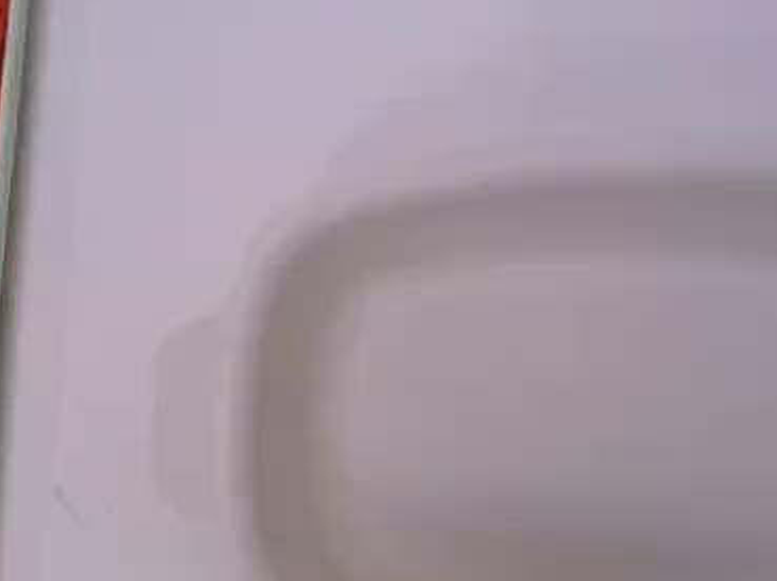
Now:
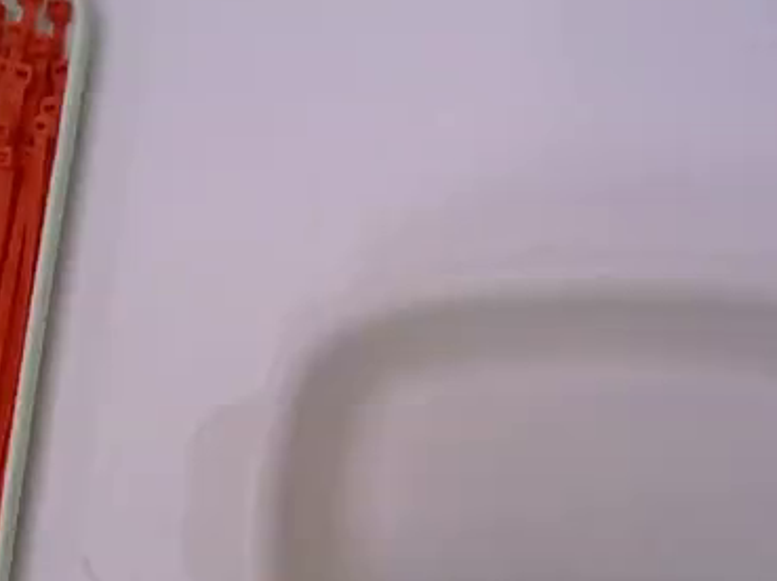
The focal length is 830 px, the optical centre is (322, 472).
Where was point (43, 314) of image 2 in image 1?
[1, 233]
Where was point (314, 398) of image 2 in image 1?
[285, 308]
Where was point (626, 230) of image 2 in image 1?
[611, 118]
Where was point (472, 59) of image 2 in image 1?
out of view
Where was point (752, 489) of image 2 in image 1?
[745, 388]
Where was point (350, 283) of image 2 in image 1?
[321, 187]
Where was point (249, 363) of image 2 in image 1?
[218, 276]
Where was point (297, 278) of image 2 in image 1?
[266, 184]
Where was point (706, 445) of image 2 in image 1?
[696, 344]
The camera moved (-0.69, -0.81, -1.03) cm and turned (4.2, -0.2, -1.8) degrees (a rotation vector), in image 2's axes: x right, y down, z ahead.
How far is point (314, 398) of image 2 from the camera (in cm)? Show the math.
Same point in image 1: (285, 308)
Lens distortion: small
Without the rotation = (285, 308) rotated by (-4.2, 0.2, 1.8) degrees = (292, 369)
Disparity in y = 369 - 398 = -29 px
Pixels from centre = 369 - 472 = -103 px
Depth = (focal length * move down - pixels from centre * move ahead) / disparity = (830 * (-0.81) - (-103) * (-1.03)) / (-29) = (-672.3 - 106.09) / (-29) = -778.39 / (-29) = 26.8 cm
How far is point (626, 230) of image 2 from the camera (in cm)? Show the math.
Same point in image 1: (611, 118)
Lens distortion: small
Without the rotation = (611, 118) rotated by (-4.2, 0.2, 1.8) degrees = (616, 196)
Disparity in y = 196 - 230 = -34 px
Pixels from centre = 196 - 472 = -276 px
Depth = (focal length * move down - pixels from centre * move ahead) / disparity = (830 * (-0.81) - (-276) * (-1.03)) / (-34) = (-672.3 - 284.28) / (-34) = -956.58 / (-34) = 28.1 cm
